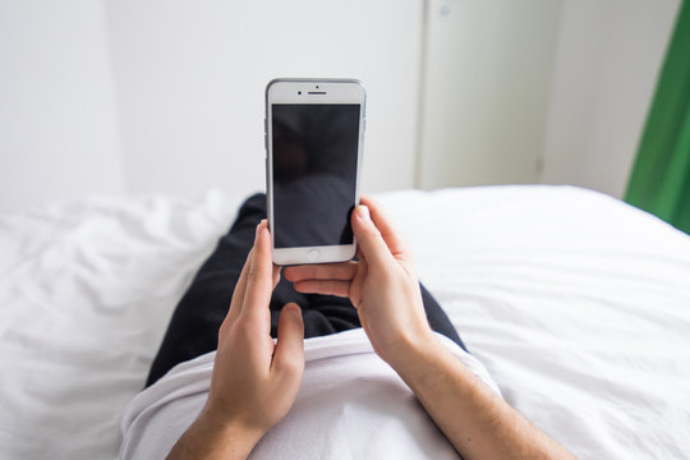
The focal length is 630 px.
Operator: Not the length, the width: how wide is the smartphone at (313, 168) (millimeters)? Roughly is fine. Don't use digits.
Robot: seventy-eight millimetres
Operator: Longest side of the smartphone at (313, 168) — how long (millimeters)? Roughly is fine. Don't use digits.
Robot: one hundred fifty millimetres
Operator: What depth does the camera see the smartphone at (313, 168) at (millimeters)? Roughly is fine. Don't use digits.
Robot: five hundred eleven millimetres
